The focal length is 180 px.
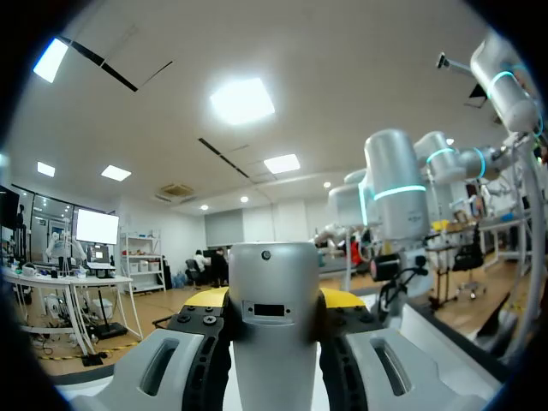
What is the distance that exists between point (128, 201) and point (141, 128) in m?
2.952

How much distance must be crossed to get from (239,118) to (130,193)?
3.779m

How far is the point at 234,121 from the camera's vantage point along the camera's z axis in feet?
6.635

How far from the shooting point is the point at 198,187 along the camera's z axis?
4047 mm

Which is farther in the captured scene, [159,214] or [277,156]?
[159,214]

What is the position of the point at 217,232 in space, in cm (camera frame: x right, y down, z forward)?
(-192.6, 66.1, 548.5)

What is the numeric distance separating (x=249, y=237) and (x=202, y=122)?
3.712 metres

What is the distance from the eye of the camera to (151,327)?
1.592 meters

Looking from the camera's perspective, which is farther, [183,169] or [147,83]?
[183,169]

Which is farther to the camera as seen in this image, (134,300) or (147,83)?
(134,300)

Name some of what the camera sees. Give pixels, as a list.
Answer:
- probe [274, 351]

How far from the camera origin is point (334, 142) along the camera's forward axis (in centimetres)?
289.4

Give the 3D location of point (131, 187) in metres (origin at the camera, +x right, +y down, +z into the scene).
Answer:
(-3.559, -0.574, 3.318)

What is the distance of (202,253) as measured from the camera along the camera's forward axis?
17.301ft

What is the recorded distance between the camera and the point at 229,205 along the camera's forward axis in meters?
5.306

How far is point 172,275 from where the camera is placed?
14.424ft

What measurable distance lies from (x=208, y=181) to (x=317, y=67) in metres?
3.250

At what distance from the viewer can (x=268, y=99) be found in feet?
5.796
